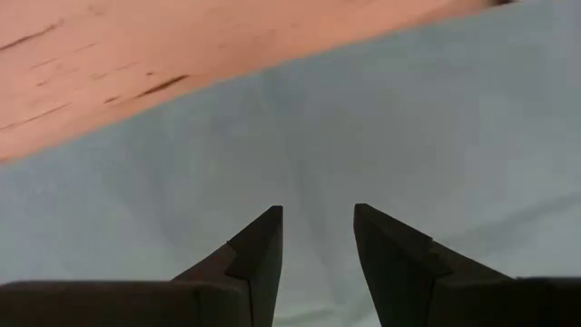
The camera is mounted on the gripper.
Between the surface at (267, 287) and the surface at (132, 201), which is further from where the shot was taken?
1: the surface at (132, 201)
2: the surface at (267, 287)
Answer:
1
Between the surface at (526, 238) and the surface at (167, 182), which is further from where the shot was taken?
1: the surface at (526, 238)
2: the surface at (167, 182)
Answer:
1
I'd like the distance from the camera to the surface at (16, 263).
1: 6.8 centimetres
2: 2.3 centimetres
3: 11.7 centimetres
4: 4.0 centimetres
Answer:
3
